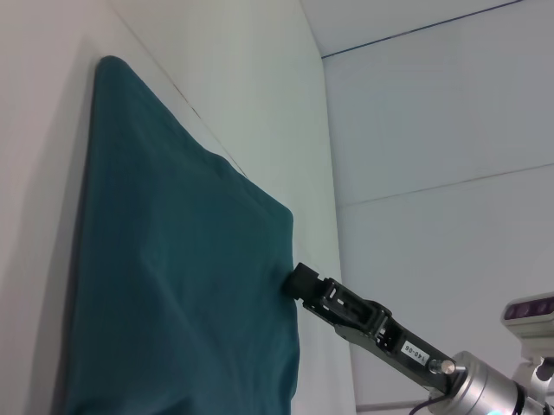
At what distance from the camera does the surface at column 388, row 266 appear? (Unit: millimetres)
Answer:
949
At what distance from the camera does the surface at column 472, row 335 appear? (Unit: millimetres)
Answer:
843
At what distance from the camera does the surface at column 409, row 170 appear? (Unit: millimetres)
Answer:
1010
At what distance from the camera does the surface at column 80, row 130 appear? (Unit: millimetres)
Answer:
311
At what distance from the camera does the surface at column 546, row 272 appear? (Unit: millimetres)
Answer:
836
